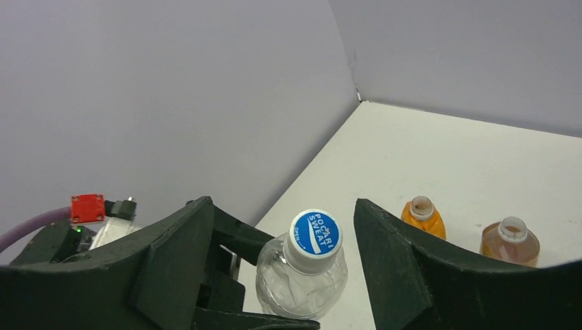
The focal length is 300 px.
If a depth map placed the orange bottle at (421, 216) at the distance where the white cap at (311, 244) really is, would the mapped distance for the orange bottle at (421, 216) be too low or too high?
Too low
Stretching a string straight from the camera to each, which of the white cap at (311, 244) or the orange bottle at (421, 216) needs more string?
The orange bottle
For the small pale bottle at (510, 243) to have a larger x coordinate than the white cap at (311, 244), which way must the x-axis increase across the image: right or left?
Right
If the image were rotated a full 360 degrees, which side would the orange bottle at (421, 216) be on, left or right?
Right
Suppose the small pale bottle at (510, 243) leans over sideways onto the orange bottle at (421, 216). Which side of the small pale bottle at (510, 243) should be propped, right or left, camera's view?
Left
